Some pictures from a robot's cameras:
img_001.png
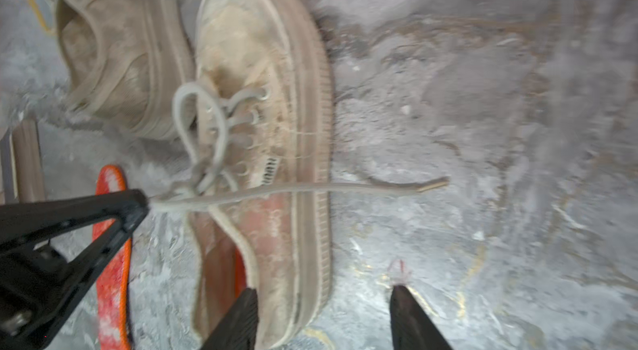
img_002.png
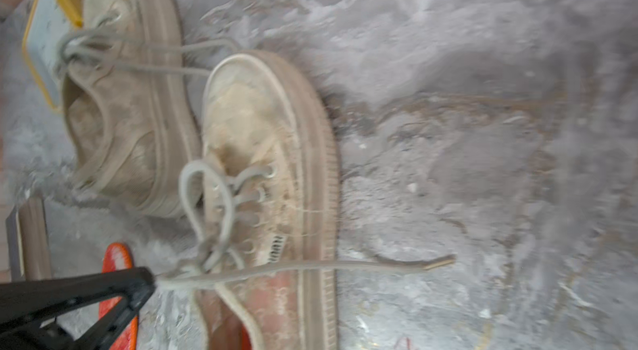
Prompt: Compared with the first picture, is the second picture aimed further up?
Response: Yes

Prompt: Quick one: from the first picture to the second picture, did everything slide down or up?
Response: Down

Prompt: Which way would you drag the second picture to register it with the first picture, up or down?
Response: Up

